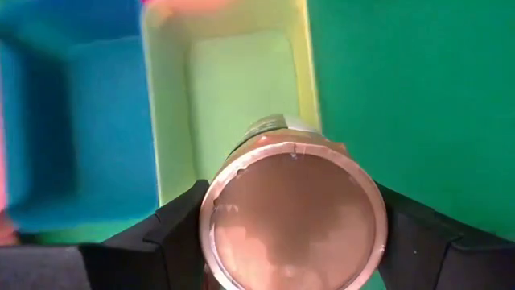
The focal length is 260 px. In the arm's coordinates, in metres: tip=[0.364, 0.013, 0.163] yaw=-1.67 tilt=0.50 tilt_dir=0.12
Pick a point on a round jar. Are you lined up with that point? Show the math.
Round jar: at (294, 217)
Going straight down, the gripper lands at: (283, 193)
Gap right in the picture ≈ 0.005 m
Gap up in the picture ≈ -0.008 m
Picture right, in the arm's axes = (cos(yaw), sin(yaw)) = (cos(-1.67), sin(-1.67)) = (-0.099, -0.995)
Picture up, in the arm's axes = (-sin(yaw), cos(yaw)) = (0.995, -0.099)
Move = gap right × picture right + gap up × picture up = 0.005 × (-0.099, -0.995) + (-0.008) × (0.995, -0.099) = (-0.008, -0.004) m
Target = tip + move = (0.364, 0.013) + (-0.008, -0.004) = (0.356, 0.009) m
Length of the move = √((-0.008)² + (-0.004)²) = 0.009 m
Lined up (within 0.02 m)? 0.009 < 0.02, so yes
